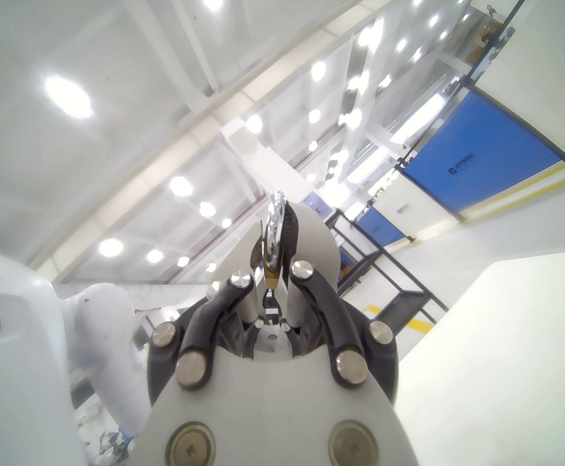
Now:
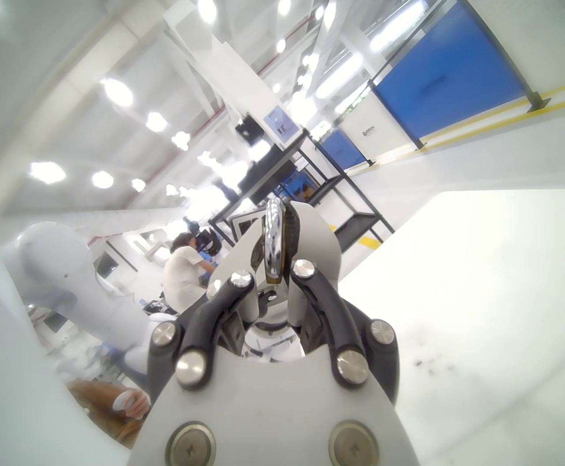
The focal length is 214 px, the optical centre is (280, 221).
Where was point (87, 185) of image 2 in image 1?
[140, 260]
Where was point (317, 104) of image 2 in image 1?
[350, 188]
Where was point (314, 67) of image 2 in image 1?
[343, 160]
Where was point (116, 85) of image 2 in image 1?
[179, 180]
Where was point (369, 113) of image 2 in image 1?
[401, 192]
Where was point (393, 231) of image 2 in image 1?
[446, 310]
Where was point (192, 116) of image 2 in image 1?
[237, 203]
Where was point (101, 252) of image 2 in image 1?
[138, 326]
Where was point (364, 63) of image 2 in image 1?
[390, 152]
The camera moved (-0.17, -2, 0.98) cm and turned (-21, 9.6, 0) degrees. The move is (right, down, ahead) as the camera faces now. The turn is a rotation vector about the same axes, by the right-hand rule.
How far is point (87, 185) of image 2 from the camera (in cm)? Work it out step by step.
Match in image 1: (140, 260)
Lens distortion: too large to triangulate
Estimated depth ≈ 385.5 cm
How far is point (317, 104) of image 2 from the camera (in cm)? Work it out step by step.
Match in image 1: (350, 188)
Lens distortion: small
Corrected for the turn = (350, 188) rotated by (21, -9.6, 0) degrees = (318, 102)
Shift in y = 102 - 104 = -2 px, too small to triangulate
Estimated depth ≈ 588.8 cm
